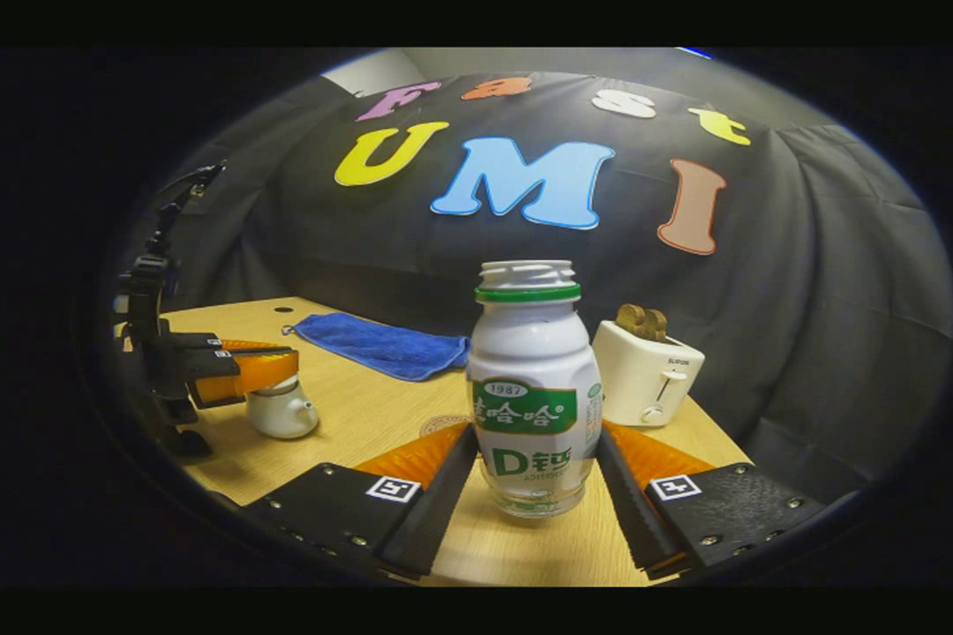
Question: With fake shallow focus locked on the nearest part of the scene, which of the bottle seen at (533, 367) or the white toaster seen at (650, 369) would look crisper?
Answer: the bottle

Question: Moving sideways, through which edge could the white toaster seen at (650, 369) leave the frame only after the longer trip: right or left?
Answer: left

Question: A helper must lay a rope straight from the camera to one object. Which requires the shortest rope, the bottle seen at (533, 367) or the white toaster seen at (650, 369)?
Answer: the bottle

